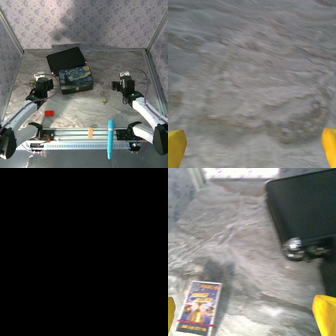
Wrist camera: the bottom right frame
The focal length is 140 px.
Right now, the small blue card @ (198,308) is 0.162 meters from the gripper tips.
